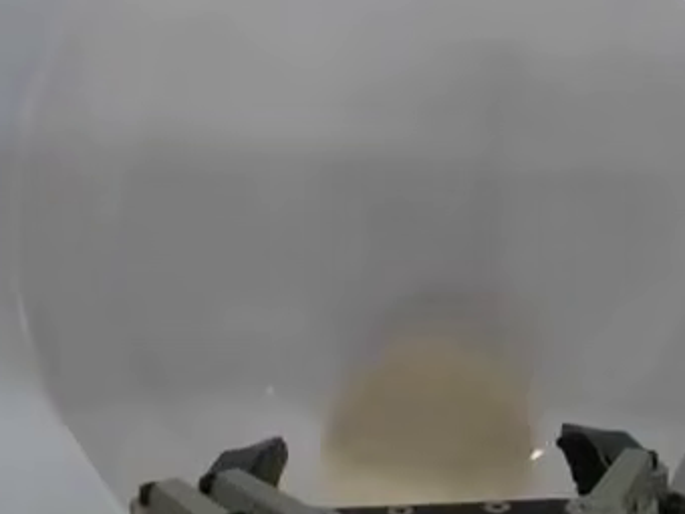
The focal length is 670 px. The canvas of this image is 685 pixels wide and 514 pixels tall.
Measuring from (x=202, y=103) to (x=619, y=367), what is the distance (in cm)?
19.5

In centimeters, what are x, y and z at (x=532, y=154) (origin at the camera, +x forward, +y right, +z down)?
(26.2, 7.6, -4.1)

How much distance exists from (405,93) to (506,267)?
0.079 metres

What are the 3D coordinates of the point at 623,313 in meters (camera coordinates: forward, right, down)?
(0.261, 0.114, 0.023)

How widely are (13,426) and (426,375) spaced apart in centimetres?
16.2

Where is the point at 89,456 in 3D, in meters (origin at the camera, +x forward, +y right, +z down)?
(0.261, -0.098, 0.078)

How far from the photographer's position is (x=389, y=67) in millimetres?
261

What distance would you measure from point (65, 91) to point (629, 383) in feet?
0.806

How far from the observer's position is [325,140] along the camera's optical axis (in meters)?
0.262

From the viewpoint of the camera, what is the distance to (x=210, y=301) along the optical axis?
0.261 metres

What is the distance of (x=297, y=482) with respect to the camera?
0.852 ft

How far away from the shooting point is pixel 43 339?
0.262 meters

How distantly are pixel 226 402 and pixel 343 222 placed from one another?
8.4 centimetres

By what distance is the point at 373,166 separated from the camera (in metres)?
0.262

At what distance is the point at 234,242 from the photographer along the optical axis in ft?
0.858

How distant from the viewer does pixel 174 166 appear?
26.0cm

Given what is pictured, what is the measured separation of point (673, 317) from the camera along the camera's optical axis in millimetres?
261

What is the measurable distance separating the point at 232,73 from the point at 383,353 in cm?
12.2
